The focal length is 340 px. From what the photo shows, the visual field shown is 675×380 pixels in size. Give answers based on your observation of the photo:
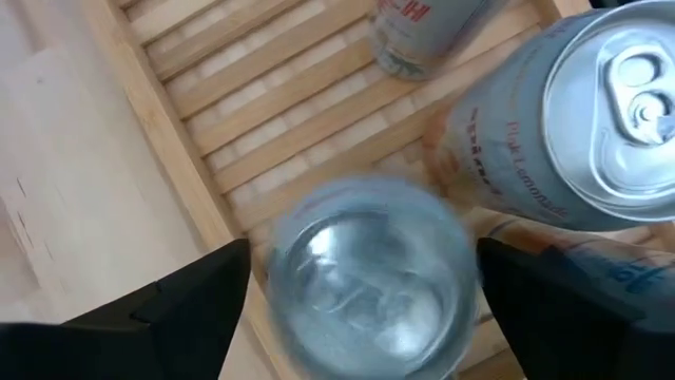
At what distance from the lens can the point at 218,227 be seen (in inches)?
8.06

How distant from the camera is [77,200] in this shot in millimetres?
227

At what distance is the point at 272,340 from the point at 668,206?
0.627 feet

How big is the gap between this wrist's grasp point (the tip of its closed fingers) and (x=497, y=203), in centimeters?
5.6

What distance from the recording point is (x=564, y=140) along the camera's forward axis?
0.087 metres

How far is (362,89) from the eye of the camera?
212 mm

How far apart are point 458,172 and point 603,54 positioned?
0.069 meters

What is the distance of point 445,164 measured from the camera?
16.1cm

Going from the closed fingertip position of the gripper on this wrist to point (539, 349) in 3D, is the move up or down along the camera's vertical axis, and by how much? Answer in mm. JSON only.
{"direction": "down", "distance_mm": 18}

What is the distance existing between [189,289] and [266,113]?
0.524ft

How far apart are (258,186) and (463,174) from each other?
0.126 metres

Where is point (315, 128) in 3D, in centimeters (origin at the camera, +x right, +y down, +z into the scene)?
(-1.1, -4.0, 21.4)

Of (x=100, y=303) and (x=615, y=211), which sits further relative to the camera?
(x=100, y=303)

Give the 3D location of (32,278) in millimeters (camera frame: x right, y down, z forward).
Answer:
(-205, 58, 231)

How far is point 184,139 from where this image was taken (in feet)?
0.682

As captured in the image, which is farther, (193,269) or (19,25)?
(19,25)

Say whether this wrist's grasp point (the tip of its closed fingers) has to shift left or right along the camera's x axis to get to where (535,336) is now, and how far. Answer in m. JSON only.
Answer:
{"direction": "right", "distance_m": 0.037}

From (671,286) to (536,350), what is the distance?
53 millimetres

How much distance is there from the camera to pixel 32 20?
0.735 ft

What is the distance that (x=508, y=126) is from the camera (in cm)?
9.8

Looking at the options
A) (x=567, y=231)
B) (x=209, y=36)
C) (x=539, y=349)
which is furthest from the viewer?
(x=209, y=36)

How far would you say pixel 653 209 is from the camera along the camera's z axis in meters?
0.089

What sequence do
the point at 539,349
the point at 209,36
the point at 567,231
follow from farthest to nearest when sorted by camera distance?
the point at 209,36 > the point at 567,231 > the point at 539,349

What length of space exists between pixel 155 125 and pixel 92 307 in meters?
0.133

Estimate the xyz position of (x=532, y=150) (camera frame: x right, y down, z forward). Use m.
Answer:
(0.054, -0.011, 0.093)

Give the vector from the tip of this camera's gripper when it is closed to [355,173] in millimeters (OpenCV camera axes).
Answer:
(3, -30, 103)
